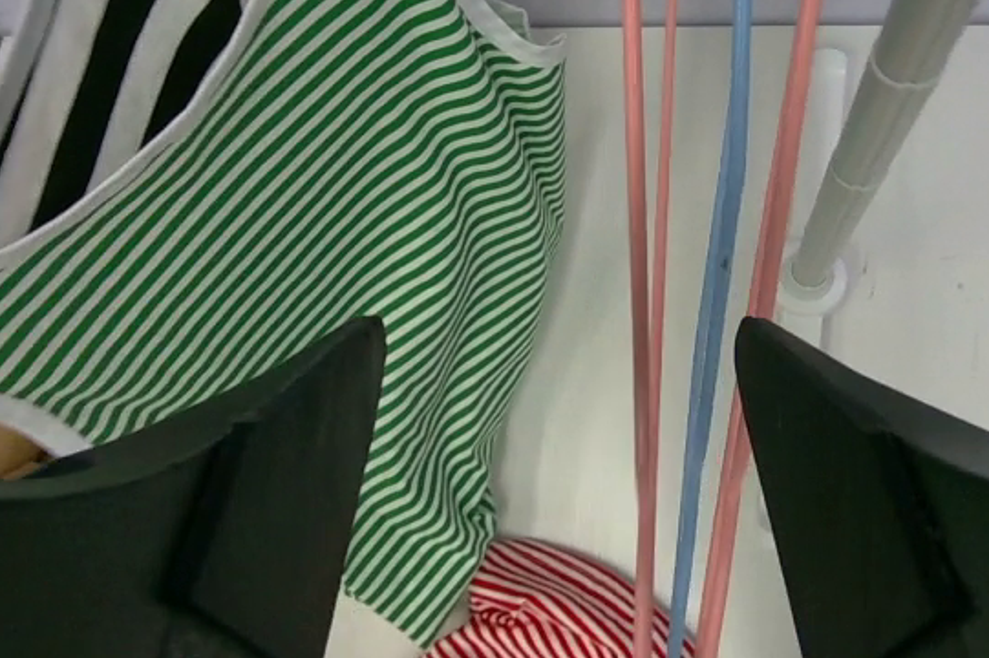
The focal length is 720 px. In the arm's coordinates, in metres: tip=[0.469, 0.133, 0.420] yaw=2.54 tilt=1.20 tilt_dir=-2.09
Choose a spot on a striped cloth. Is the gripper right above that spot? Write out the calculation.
Striped cloth: at (549, 605)
Going straight down, the gripper lands at: (674, 432)
Offset right in the picture ≈ -0.086 m
Offset up in the picture ≈ -0.113 m
Picture right, in the arm's axes = (cos(yaw), sin(yaw)) = (cos(2.54), sin(2.54)) = (-0.824, 0.566)
Picture up, in the arm's axes = (-sin(yaw), cos(yaw)) = (-0.566, -0.824)
Move = offset right · picture right + offset up · picture up = -0.086 · (-0.824, 0.566) + (-0.113) · (-0.566, -0.824) = (0.135, 0.044) m
Goal = tip + move = (0.469, 0.133) + (0.135, 0.044) = (0.604, 0.177) m
Distance to move = √(0.135² + 0.044²) = 0.142 m
Lined up (within 0.02 m)? 0.142 ≥ 0.02, so no
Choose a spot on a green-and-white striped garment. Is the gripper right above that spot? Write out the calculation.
Green-and-white striped garment: at (362, 161)
Going straight down, the gripper lands at: (674, 432)
Offset right in the picture ≈ -0.131 m
Offset up in the picture ≈ 0.117 m
Picture right, in the arm's axes = (cos(yaw), sin(yaw)) = (cos(2.54), sin(2.54)) = (-0.824, 0.566)
Picture up, in the arm's axes = (-sin(yaw), cos(yaw)) = (-0.566, -0.824)
Move = offset right · picture right + offset up · picture up = -0.131 · (-0.824, 0.566) + 0.117 · (-0.566, -0.824) = (0.042, -0.171) m
Goal = tip + move = (0.469, 0.133) + (0.042, -0.171) = (0.511, -0.038) m
Distance to move = √(0.042² + (-0.171)²) = 0.176 m
Lined up (within 0.02 m)? 0.176 ≥ 0.02, so no
